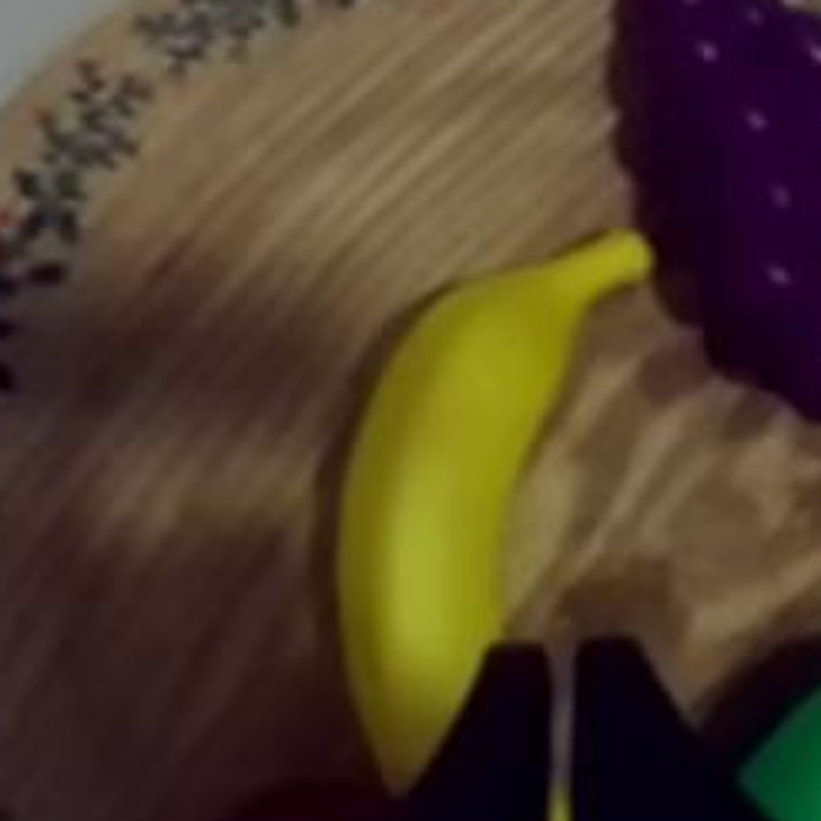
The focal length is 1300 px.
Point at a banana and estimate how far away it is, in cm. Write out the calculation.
Location: (477, 370)
Endpoints: (358, 714), (536, 265)
Size in the image = √((536 − 358)² + (714 − 265)²) = 483 px
Actual size ≈ 10.3 cm
Depth = focal length × actual size ÷ size in the image = 1300 × 10.3 ÷ 483 = 27.7 cm
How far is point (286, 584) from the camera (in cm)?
28.5
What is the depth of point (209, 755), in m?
0.28
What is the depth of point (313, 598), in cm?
28.6
